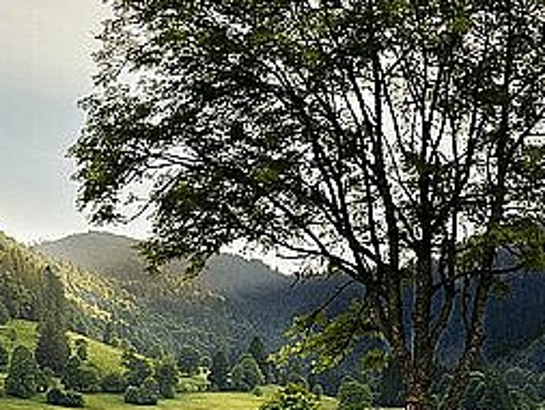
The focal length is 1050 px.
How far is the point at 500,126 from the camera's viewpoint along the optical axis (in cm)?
2497

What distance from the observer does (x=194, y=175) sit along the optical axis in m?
26.4

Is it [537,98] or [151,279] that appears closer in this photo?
[537,98]

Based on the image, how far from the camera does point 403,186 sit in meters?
25.9

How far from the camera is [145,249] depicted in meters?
27.7

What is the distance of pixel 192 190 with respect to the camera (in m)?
25.9

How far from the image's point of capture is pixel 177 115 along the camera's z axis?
1026 inches

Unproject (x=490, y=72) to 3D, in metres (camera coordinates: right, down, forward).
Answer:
(4.88, -3.00, 24.79)

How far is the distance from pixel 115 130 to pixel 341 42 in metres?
6.02

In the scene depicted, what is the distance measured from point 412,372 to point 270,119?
6961mm

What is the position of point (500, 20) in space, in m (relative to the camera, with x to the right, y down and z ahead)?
(5.14, -4.19, 24.97)

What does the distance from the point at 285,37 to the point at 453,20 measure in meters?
3.64

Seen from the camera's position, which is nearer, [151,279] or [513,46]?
[513,46]

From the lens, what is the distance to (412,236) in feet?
84.5

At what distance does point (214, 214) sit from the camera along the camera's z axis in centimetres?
2674

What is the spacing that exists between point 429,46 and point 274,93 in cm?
384

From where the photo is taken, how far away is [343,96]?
26.0m

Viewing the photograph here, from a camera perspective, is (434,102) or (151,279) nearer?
(434,102)

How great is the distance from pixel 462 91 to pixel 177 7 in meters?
6.94

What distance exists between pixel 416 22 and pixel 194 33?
5024 mm

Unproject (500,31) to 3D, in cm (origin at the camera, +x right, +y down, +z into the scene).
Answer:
(517, -396, 2509)
